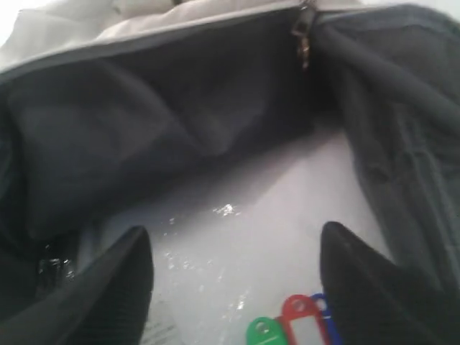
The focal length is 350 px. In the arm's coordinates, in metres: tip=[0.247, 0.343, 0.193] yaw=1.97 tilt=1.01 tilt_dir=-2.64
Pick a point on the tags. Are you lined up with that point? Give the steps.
Tags: at (291, 327)
Going straight down, the gripper lands at: (259, 331)
Error right in the image ≈ 0.019 m
Error up in the image ≈ 0.002 m
Image right, in the arm's axes = (cos(yaw), sin(yaw)) = (cos(1.97), sin(1.97)) = (-0.389, 0.921)
Image up, in the arm's axes = (-sin(yaw), cos(yaw)) = (-0.921, -0.389)
Move = error right · image right + error up · image up = 0.019 · (-0.389, 0.921) + 0.002 · (-0.921, -0.389) = (-0.009, 0.017) m
Target = tip + move = (0.247, 0.343) + (-0.009, 0.017) = (0.238, 0.360) m
Length of the move = √((-0.009)² + 0.017²) = 0.019 m
Lined up (within 0.02 m)? 0.019 < 0.02, so yes
